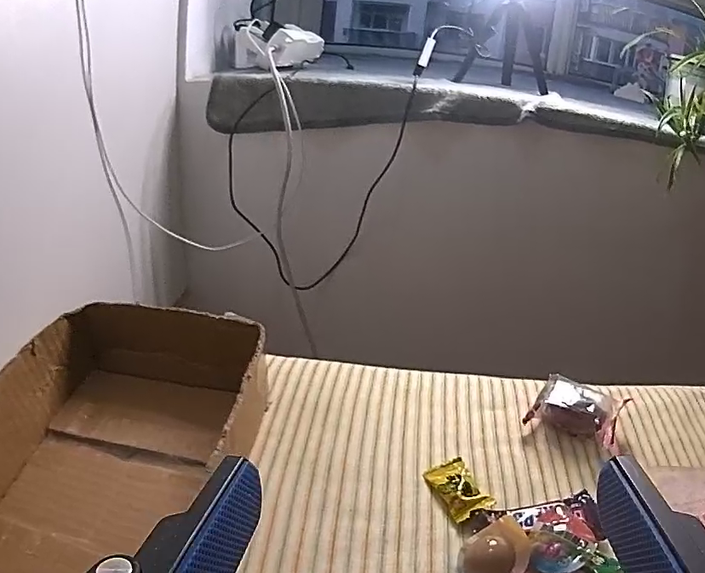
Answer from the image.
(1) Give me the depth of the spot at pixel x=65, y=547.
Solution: 24.4 centimetres
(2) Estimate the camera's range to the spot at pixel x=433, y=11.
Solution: 127.1 centimetres
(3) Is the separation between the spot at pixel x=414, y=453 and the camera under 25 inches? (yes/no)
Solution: yes
